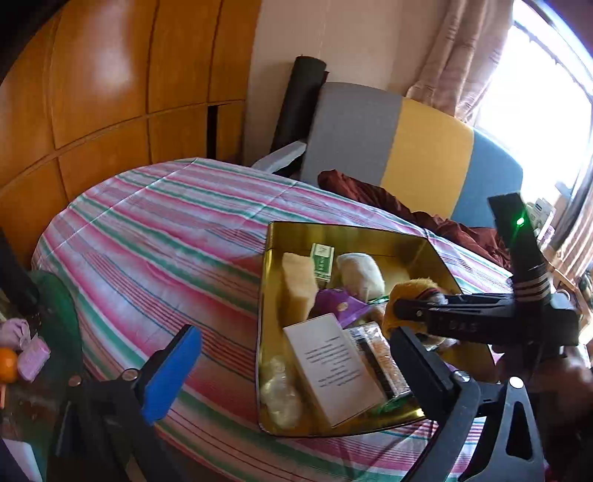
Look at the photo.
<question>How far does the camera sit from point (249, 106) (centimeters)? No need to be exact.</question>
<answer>120</answer>
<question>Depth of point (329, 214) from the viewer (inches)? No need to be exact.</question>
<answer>18</answer>
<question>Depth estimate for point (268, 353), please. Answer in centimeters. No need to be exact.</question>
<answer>23</answer>
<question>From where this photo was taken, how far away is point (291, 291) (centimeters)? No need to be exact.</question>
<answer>22</answer>
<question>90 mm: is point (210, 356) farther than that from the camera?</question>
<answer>yes</answer>
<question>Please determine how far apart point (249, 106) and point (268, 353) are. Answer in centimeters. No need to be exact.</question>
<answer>146</answer>
